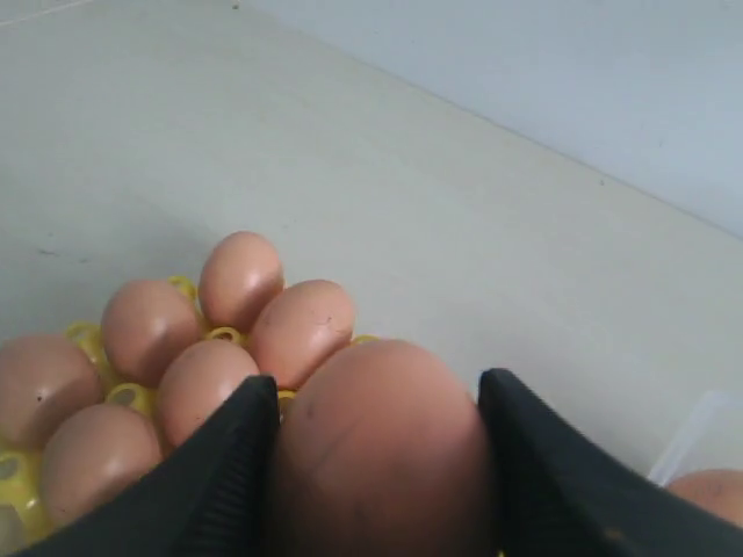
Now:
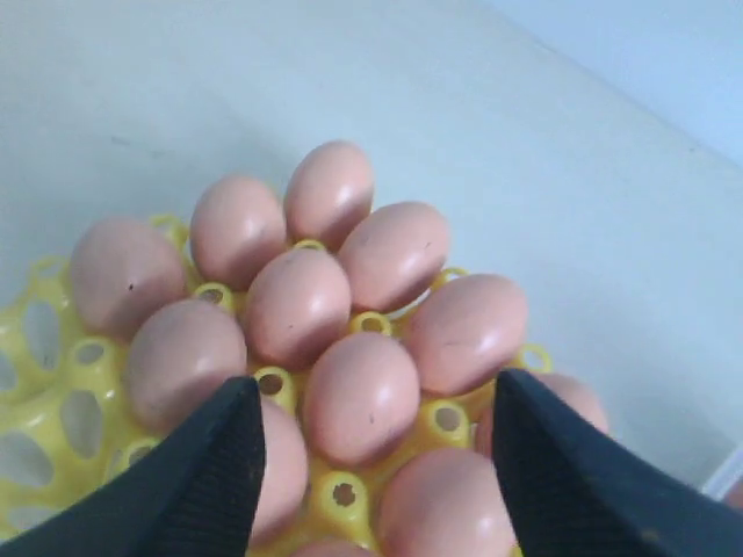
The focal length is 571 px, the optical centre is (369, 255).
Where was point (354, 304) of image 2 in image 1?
hidden
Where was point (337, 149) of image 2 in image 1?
[243, 240]
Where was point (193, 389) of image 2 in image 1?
[101, 493]
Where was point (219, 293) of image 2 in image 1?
[132, 391]
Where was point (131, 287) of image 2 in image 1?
[40, 398]
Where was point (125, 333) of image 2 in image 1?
[38, 444]
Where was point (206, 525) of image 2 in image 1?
on the gripper
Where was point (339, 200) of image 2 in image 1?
[249, 285]
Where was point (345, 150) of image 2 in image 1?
[251, 240]
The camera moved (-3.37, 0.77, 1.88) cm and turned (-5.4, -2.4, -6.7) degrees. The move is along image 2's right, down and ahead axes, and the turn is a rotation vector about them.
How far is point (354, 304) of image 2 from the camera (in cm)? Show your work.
Match in image 1: hidden, so can't triangulate
Depth ≈ 23.8 cm
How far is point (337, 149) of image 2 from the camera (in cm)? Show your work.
Match in image 1: (243, 240)
Lens distortion: small
With the camera's turn undone = (243, 240) rotated by (5.4, 2.4, 6.7) degrees = (273, 173)
Parallax in x = 273 − 337 = -64 px
Pixels from centre = 273 − 369 = -96 px
Depth = (focal length × move right − pixels from centre × move ahead) ÷ parallax = (571 × (-3.37) − (-96) × 1.88) ÷ (-64) = (-1924.27 − (-180.48)) ÷ (-64) = -1743.79 ÷ (-64) = 27.2 cm
